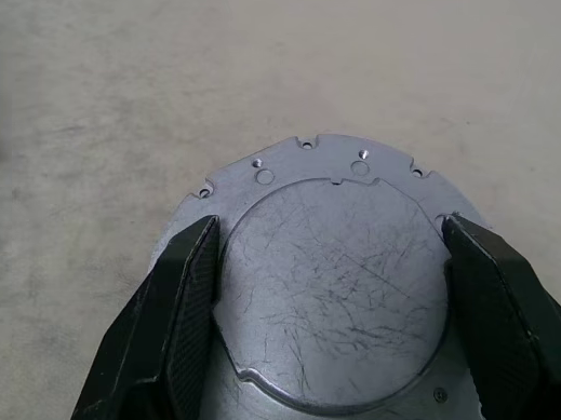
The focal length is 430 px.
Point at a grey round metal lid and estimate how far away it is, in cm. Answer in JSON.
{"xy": [330, 312], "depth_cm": 8.9}
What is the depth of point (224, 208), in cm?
10.4
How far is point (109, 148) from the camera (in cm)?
13.4
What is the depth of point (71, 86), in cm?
14.6
